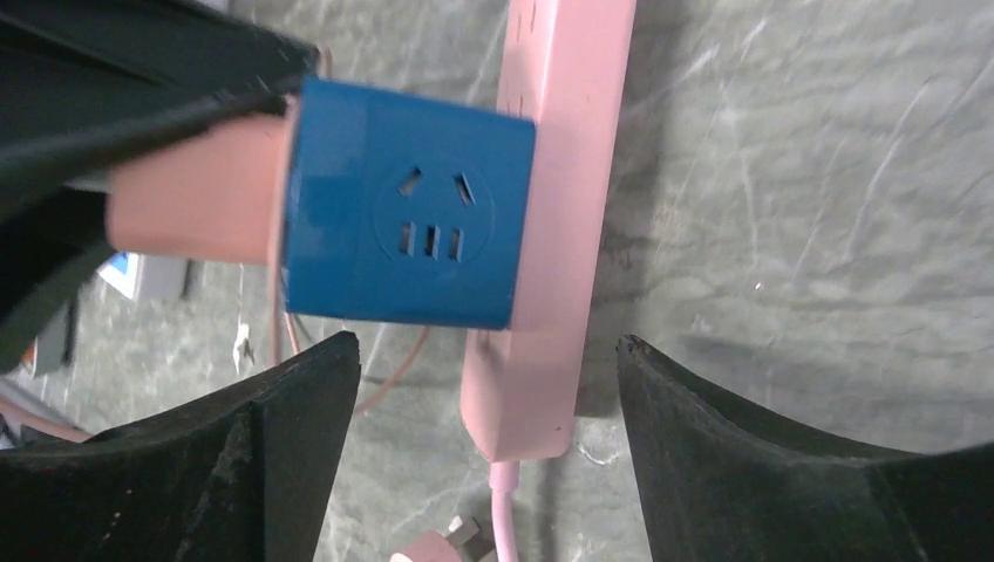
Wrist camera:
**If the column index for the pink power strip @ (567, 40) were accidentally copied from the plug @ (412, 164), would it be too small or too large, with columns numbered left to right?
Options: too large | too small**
too small

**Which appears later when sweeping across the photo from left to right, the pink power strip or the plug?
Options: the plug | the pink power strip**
the pink power strip

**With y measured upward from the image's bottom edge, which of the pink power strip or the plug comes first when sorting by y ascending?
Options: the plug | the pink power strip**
the plug

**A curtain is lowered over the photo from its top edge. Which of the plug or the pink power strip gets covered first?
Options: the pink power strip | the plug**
the pink power strip

